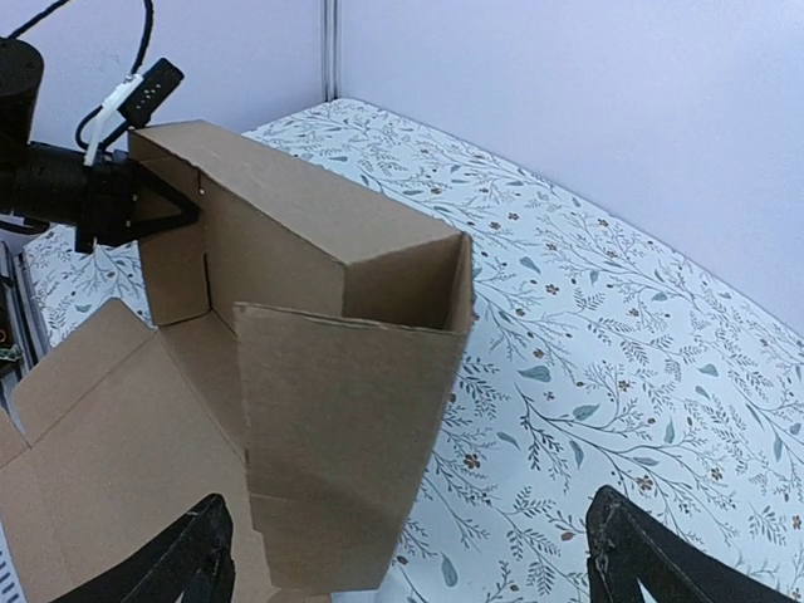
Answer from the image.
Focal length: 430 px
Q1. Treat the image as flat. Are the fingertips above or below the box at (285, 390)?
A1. Below.

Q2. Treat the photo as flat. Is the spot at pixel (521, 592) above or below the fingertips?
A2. Below.

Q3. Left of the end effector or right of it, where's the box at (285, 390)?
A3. left

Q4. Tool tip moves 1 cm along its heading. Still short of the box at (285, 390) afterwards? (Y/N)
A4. Y.

